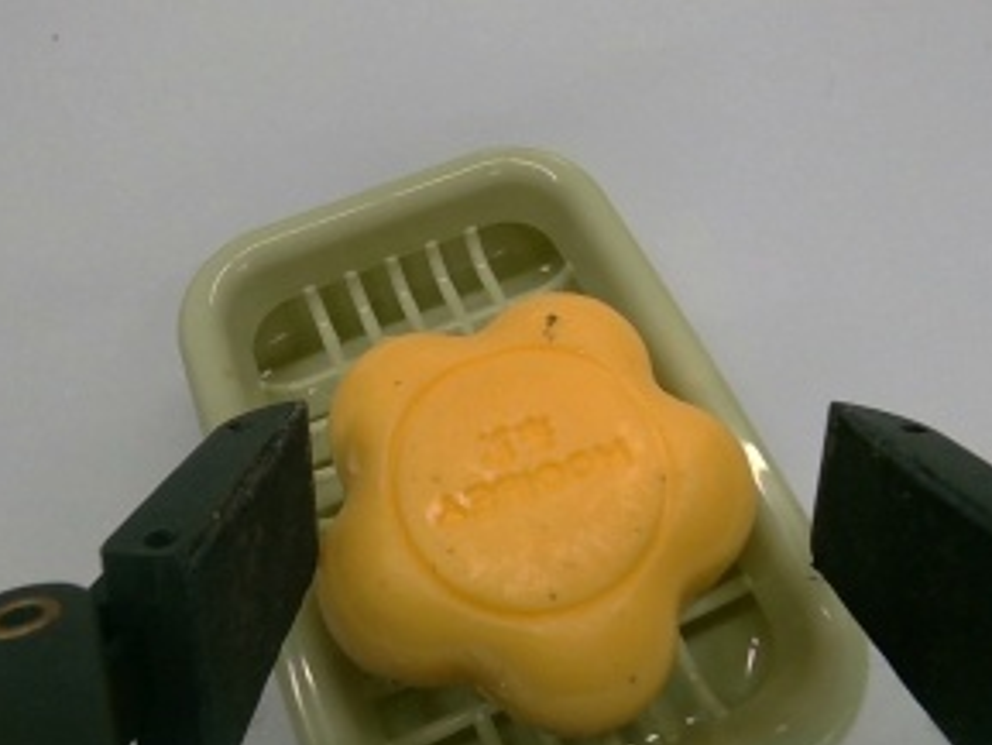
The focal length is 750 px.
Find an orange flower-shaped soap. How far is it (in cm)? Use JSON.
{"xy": [540, 502], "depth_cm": 10.0}
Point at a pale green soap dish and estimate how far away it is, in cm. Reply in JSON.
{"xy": [276, 307], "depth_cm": 14.7}
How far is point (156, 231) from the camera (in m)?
0.181
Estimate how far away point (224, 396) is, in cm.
13.0
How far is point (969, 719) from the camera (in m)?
0.071
